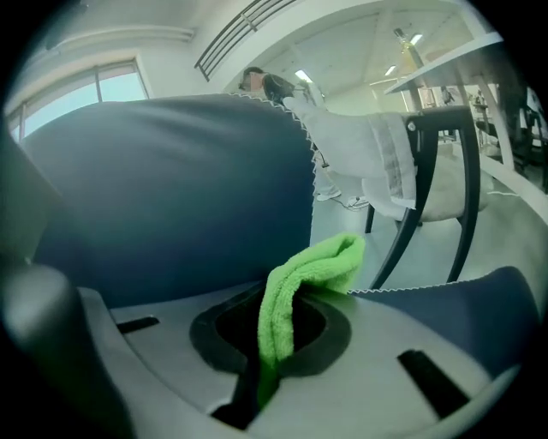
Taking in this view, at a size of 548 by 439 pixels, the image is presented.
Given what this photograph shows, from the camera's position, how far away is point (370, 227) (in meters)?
0.696

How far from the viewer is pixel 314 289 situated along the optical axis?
0.258 ft

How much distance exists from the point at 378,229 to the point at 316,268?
910 millimetres

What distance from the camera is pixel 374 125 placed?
0.144 m

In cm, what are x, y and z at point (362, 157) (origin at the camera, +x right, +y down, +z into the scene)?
(17.0, -11.5, 20.2)

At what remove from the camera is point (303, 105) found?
0.793ft

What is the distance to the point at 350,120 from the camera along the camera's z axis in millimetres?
177

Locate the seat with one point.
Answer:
(467,296)

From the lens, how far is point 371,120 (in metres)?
0.145

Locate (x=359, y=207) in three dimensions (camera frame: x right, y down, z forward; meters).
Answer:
(0.707, -0.082, 0.941)

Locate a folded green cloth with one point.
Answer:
(295, 287)

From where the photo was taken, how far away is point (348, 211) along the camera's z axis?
98.9 centimetres

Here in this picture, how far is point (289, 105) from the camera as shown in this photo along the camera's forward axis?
0.288 meters
